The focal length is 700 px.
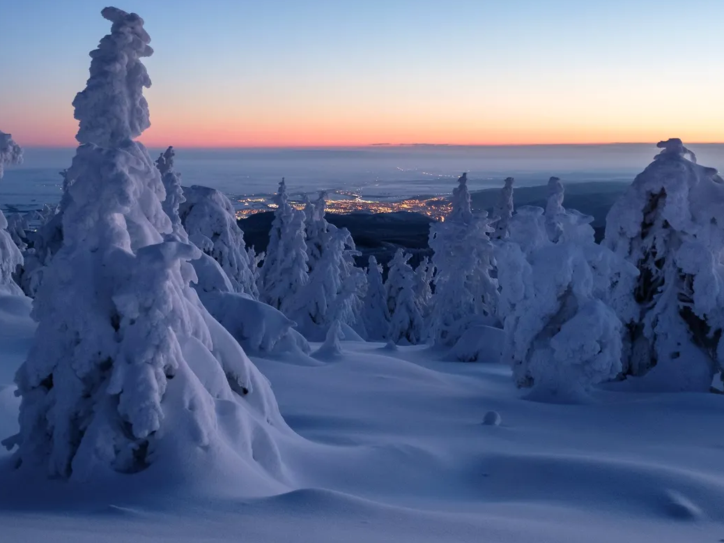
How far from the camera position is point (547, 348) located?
58.2 ft

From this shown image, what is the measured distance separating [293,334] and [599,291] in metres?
9.11

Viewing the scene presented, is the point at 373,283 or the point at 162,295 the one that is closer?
the point at 162,295

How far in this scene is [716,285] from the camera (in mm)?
17719

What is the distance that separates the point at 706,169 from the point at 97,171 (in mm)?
15725

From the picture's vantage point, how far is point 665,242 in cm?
1886

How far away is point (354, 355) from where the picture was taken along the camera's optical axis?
22212 millimetres

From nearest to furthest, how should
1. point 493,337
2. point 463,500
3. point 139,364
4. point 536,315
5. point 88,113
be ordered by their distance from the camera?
point 139,364 → point 463,500 → point 88,113 → point 536,315 → point 493,337

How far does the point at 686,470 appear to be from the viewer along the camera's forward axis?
10809mm

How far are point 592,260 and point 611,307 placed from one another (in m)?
2.10

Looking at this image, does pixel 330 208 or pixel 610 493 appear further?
pixel 330 208

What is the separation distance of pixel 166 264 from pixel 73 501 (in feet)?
9.09

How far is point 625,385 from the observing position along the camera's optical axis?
1880 cm

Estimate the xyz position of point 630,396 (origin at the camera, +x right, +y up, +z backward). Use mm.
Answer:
(6838, -3183, -17934)

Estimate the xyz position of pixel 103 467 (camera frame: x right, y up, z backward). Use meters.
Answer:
(-2.90, -2.20, -7.76)

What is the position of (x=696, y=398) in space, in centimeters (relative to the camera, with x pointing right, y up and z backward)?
(796, -302, -1677)

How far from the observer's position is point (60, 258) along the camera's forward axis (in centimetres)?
827

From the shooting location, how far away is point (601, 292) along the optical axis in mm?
18319

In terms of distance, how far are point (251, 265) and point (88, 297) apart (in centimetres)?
4236

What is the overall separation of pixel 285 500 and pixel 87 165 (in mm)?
4926

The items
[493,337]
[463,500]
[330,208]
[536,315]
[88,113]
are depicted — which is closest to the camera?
[463,500]

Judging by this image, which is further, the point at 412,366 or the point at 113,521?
the point at 412,366

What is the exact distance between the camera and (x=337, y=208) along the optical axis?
2188 inches
